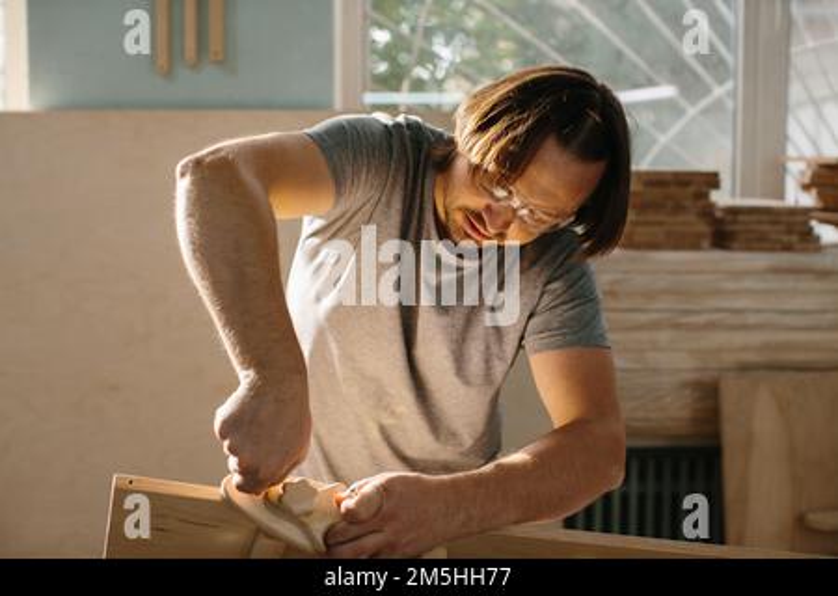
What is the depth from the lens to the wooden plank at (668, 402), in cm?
278.5
